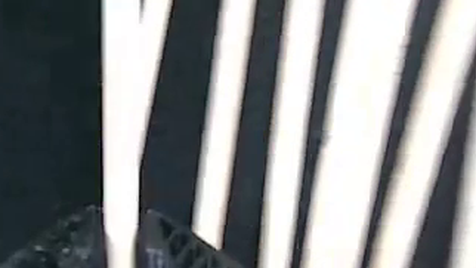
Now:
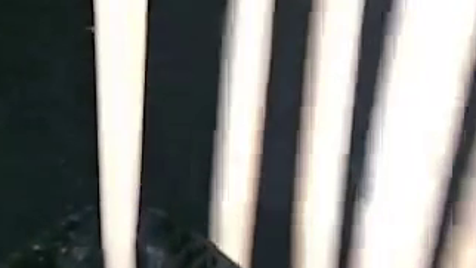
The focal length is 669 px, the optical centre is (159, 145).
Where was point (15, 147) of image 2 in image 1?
[40, 76]
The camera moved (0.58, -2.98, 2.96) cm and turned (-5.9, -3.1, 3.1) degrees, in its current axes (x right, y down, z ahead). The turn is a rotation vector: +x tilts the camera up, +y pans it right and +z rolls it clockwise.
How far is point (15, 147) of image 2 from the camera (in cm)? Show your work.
In image 1: (40, 76)
Lens distortion: small
With the camera's turn undone = (40, 76) rotated by (5.9, 3.1, -3.1) degrees = (70, 12)
Parallax in y = 12 − 147 = -135 px
Pixels from centre = 12 − 145 = -133 px
Depth = (focal length × move down − pixels from centre × move ahead) ÷ parallax = (669 × (-2.98) − (-133) × 2.96) ÷ (-135) = (-1993.62 − (-393.68)) ÷ (-135) = -1599.94 ÷ (-135) = 11.9 cm
